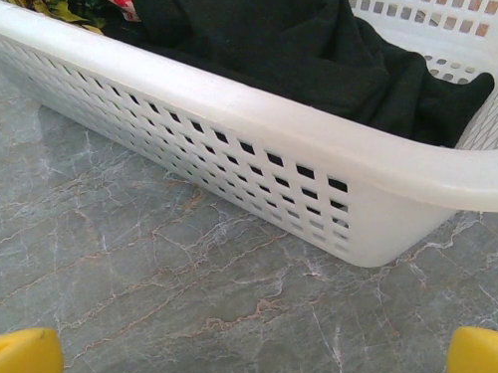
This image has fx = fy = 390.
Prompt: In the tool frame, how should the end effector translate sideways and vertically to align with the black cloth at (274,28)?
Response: It's 0.4 inches right and 2.5 inches up.

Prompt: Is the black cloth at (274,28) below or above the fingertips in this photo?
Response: The black cloth at (274,28) appears above the fingertips in the photo.

